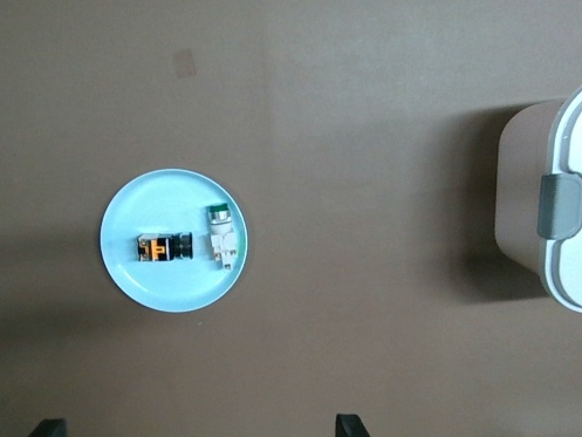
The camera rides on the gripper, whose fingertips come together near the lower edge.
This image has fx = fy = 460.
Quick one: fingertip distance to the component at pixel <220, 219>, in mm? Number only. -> 406
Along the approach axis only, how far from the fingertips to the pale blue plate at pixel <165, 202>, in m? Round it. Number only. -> 0.42
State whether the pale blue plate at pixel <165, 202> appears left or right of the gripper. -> left
